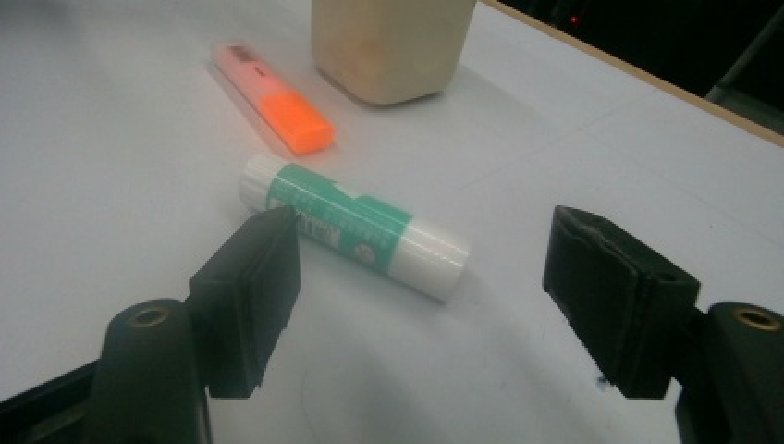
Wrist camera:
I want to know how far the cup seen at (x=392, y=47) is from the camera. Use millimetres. Roughly 225 mm from the viewpoint.
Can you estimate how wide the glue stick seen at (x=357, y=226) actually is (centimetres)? It's about 2.4 cm across.
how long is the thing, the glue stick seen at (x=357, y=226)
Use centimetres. Around 9.5 cm long.
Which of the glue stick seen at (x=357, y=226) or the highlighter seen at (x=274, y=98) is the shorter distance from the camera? The glue stick is closer to the camera.
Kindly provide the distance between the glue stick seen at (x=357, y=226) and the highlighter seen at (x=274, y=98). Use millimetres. Somewhere around 108 mm.
